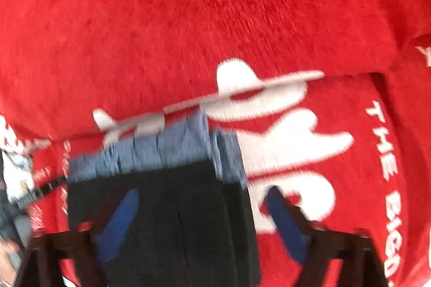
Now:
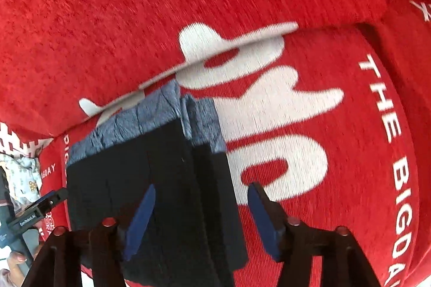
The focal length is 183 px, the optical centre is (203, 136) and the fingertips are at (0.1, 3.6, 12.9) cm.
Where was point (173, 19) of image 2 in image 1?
[214, 50]
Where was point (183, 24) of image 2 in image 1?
[223, 57]
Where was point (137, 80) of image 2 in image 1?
[163, 102]
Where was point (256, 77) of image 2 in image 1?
[279, 117]
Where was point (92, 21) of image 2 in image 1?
[127, 33]
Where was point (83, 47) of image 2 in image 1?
[112, 59]
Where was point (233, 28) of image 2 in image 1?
[269, 69]
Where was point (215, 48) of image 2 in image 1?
[248, 85]
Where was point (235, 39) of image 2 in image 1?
[268, 80]
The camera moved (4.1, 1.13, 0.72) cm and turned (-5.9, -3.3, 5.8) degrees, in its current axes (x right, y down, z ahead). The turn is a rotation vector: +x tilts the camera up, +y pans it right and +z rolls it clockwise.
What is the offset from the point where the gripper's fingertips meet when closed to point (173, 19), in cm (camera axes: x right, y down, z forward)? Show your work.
In image 1: (214, 50)
Lens distortion: too large to triangulate
Depth by eye ≈ 15.2 cm
Right of the camera ≈ -3.0 cm
Down from the camera ≈ -11.5 cm
Offset = (right, down, depth) − fingertips = (-3.0, -11.5, 15.2) − (0.1, 3.6, 12.9) = (-3.1, -15.1, 2.3) cm
Between the fingers? no
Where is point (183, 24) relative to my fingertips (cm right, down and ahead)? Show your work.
In image 1: (223, 57)
Lens distortion: too large to triangulate
Depth by eye ≈ 15.7 cm
Right of the camera ≈ -2.0 cm
Down from the camera ≈ -11.2 cm
Offset = (right, down, depth) − fingertips = (-2.0, -11.2, 15.7) − (0.1, 3.6, 12.9) = (-2.1, -14.8, 2.8) cm
Between the fingers? no
